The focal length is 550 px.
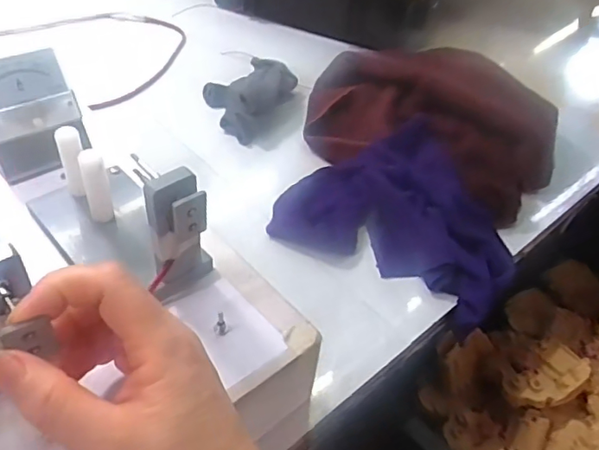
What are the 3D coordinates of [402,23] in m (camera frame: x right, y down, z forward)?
(0.140, -0.273, 0.749)

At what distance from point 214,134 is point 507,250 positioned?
0.31 meters

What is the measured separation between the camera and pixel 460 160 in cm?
55.5

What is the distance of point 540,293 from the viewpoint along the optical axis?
0.84 metres

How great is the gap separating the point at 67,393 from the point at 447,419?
53.5 centimetres

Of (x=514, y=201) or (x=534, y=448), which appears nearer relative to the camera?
(x=514, y=201)

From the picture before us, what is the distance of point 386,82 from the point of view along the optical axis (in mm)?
611

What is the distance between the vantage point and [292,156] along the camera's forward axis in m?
0.57

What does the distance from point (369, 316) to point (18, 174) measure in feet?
0.93

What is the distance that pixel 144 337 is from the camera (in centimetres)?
23.3

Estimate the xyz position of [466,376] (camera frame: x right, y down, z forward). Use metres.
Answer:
(0.210, 0.190, 0.694)

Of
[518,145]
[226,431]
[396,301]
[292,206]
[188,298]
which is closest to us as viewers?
[226,431]

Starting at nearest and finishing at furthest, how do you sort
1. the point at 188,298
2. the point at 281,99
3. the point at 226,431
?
the point at 226,431, the point at 188,298, the point at 281,99

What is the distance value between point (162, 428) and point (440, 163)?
15.02 inches

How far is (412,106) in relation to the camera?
584 mm

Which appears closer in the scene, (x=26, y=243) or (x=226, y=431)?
(x=226, y=431)

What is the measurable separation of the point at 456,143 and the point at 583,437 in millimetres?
351

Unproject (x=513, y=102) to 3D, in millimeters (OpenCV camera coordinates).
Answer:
(226, -129, 581)

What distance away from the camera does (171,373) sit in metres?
0.23

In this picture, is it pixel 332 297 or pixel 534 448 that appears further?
pixel 534 448

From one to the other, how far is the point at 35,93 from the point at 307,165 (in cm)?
25.8

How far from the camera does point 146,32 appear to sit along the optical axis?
2.366 feet

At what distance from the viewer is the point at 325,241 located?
18.55 inches
